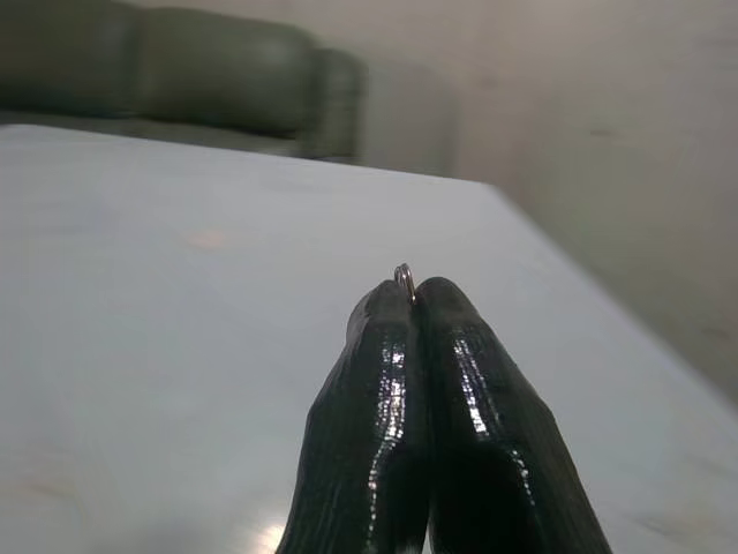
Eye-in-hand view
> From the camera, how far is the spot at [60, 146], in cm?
86.1cm
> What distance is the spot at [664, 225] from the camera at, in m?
0.790m
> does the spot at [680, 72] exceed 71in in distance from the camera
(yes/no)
No
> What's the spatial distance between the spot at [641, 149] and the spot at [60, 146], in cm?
103.6cm
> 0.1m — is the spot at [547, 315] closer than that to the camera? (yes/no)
No
